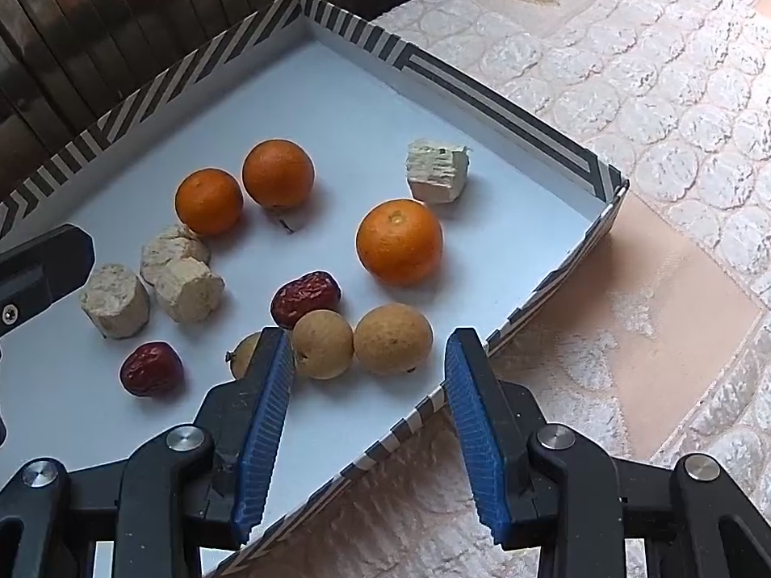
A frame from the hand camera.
The estimated width of the longans at pixel (393, 337) is 0.029 m.
Seen from the camera, the quilted mattress at pixel (718, 209) lies at a depth of 0.197 m.
